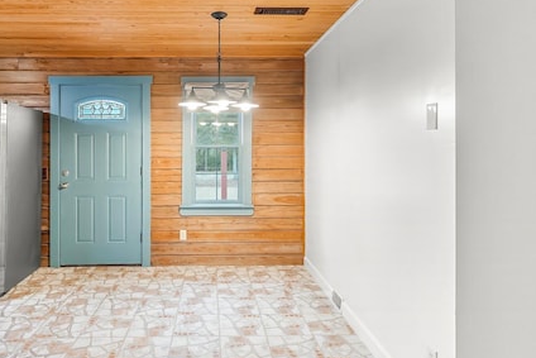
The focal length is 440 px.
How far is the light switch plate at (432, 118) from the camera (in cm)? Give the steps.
Opposite edges: (432, 102), (431, 130)
Physical size ≈ 13.1 cm
Size in the image = √((432 − 431)² + (130 − 102)²) = 28 px
Depth = focal length × physical size / size in the image = 440 × 13.1 / 28 = 205.9 cm
